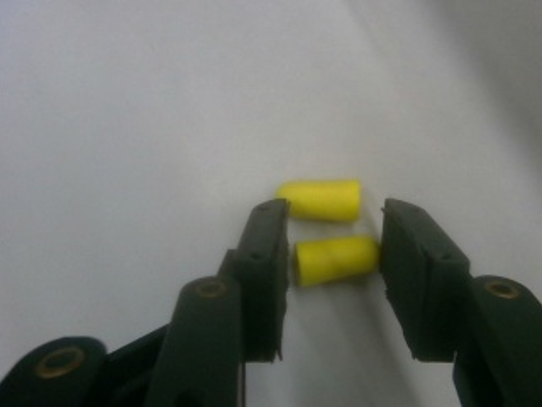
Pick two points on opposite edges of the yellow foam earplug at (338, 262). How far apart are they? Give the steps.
Actual span ≈ 1.1 cm
Edges: (336, 240), (340, 277)
Span in pixels = √((340 - 336)² + (277 - 240)²) = 37 px
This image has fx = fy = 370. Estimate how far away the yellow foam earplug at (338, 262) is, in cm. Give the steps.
Distance = focal length × actual span / span in pixels = 370 × 1.1 / 37 = 11.0 cm
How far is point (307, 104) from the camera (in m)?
0.127
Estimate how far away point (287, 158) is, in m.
0.122
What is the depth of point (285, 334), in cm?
10.8
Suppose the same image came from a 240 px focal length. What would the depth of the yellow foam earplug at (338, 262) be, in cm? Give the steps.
Distance = focal length × actual span / span in pixels = 240 × 1.1 / 37 = 7.1 cm
